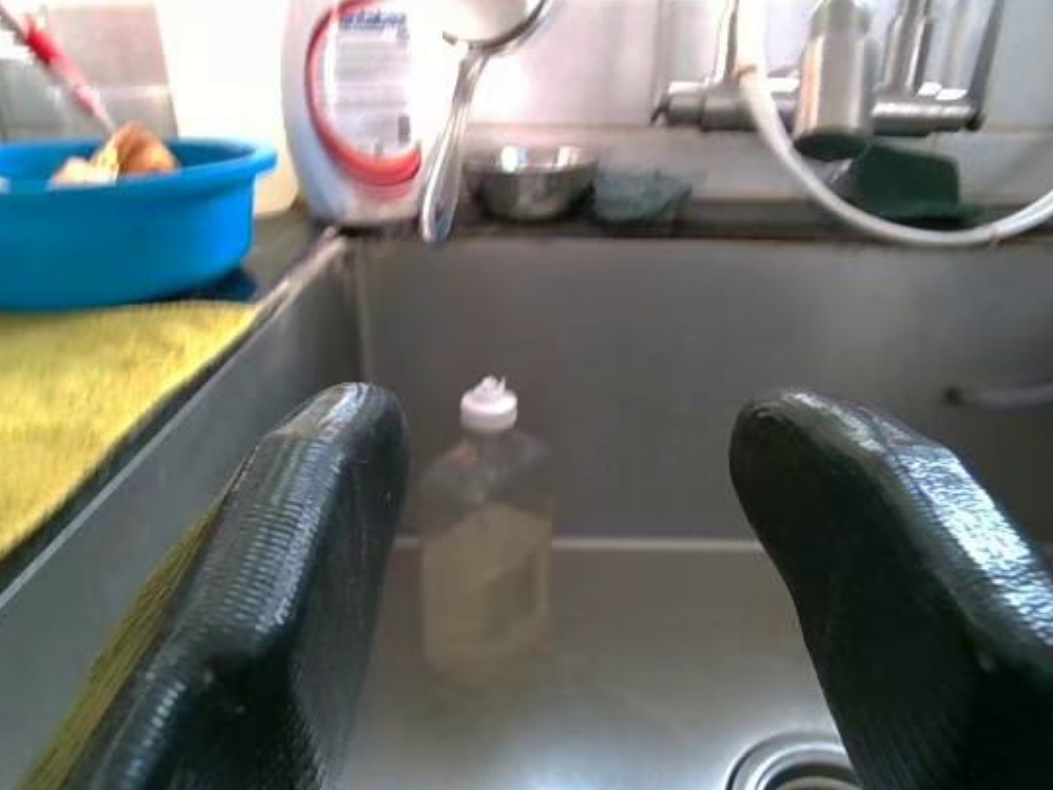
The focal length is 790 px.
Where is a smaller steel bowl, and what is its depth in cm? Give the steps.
Position in the image: (517, 182)
Opposite edges: (468, 184), (591, 184)
Apparent size = 591 - 468 = 123 px
Actual size: about 7.3 cm
Depth = focal length * actual size / apparent size = 790 * 7.3 / 123 = 46.9 cm
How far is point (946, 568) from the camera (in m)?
0.061
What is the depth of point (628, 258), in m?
0.458
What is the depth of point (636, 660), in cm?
45.6
